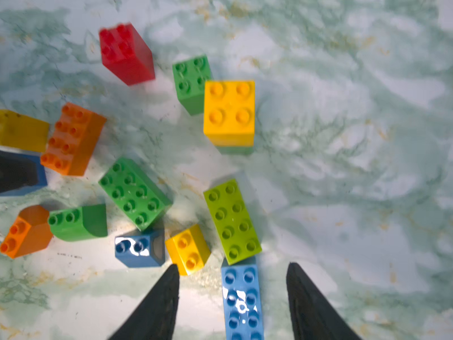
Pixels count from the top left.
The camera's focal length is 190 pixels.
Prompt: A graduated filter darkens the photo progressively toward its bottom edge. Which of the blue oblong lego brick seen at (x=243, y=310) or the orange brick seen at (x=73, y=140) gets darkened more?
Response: the blue oblong lego brick

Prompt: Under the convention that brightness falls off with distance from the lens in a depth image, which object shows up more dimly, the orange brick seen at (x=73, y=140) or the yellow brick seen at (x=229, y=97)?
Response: the orange brick

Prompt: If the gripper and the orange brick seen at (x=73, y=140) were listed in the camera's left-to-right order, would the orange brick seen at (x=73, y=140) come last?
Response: no

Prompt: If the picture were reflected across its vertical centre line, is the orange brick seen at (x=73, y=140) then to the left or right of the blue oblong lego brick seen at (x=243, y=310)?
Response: right

